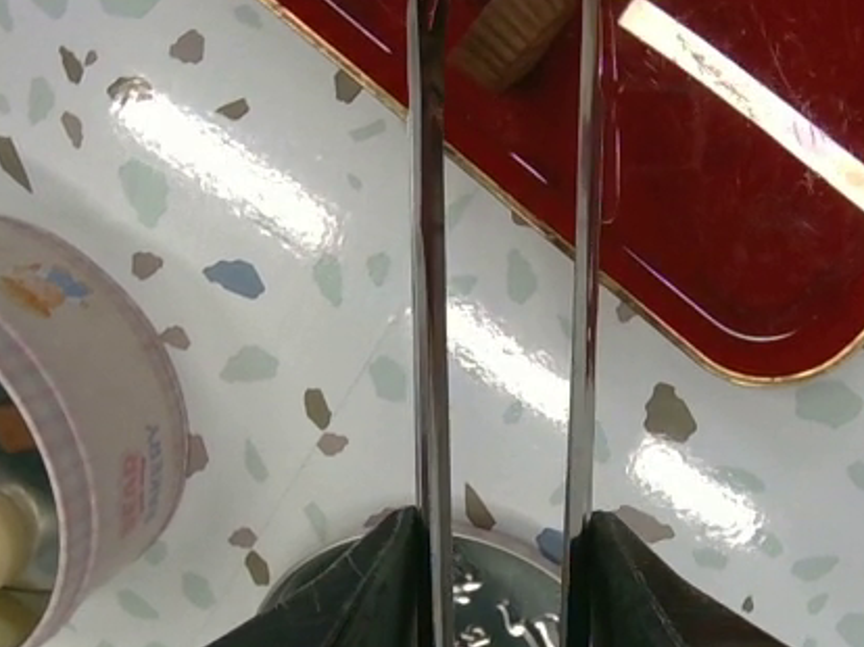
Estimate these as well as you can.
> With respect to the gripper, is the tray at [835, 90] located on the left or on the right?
Right
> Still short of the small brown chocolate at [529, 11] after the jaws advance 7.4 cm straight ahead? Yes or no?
Yes
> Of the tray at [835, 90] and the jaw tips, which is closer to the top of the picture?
The tray at [835, 90]
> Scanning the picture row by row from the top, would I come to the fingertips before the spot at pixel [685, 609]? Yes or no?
Yes
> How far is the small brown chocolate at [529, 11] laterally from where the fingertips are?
0.6 cm right
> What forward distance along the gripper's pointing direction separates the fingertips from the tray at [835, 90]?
About 12.4 cm
